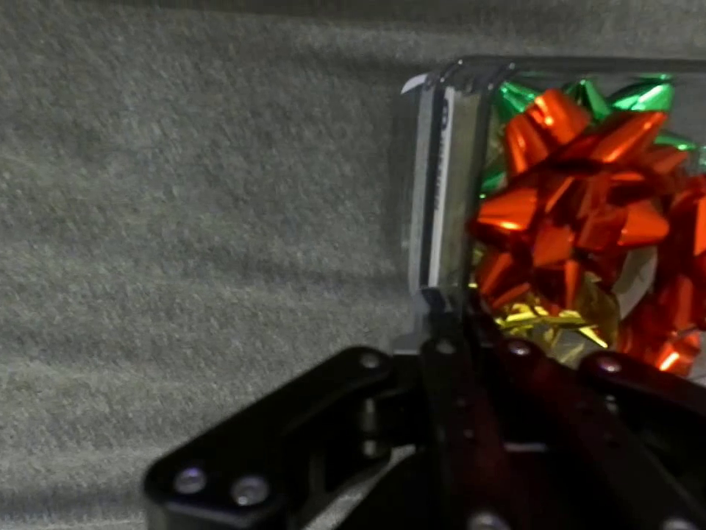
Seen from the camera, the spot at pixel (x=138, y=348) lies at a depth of 0.258 metres.
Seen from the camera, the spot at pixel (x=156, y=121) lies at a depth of 0.222 metres.
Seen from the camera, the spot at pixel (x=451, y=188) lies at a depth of 0.157 metres.
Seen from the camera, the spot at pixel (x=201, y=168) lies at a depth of 0.232 metres.
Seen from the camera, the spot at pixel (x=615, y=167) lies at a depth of 0.152 metres.
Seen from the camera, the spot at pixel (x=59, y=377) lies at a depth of 0.258 metres.
